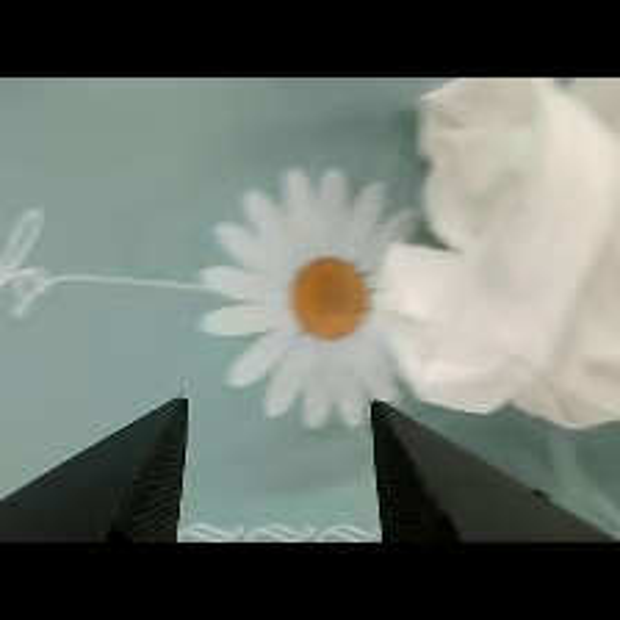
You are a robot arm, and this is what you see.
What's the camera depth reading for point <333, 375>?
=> 30.9 centimeters or so.
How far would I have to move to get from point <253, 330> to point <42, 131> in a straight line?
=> Close to 11.9 centimeters.
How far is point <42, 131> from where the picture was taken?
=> 26.7 centimeters or so.
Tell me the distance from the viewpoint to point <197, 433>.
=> It's roughly 29.5 centimeters from the lens.
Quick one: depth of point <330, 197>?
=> 30.2 centimeters, roughly.
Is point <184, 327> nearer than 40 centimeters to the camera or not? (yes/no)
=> Yes
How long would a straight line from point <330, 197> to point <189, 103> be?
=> About 7.4 centimeters.
